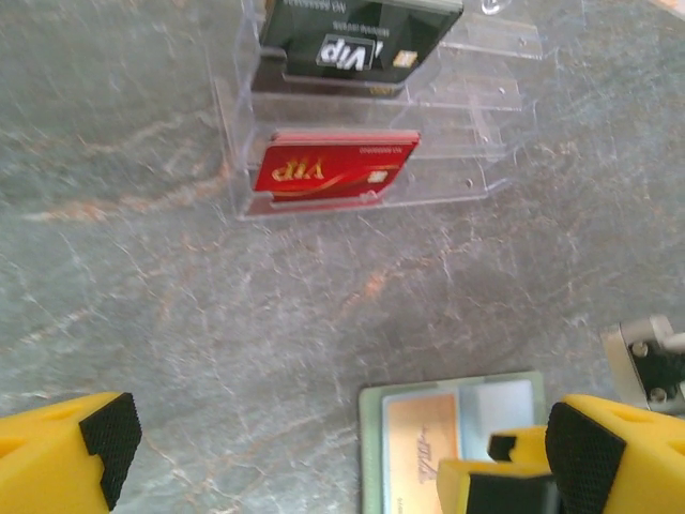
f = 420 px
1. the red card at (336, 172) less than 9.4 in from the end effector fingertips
yep
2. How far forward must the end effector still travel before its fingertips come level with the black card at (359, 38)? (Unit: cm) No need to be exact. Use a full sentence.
Projected onto the approach axis, the distance from the fingertips to the black card at (359, 38) comes to 14 cm.
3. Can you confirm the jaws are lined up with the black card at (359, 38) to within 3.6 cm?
nope
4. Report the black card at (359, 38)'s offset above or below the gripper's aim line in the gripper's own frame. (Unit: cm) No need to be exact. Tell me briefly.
It's 8 cm up in the gripper's frame.
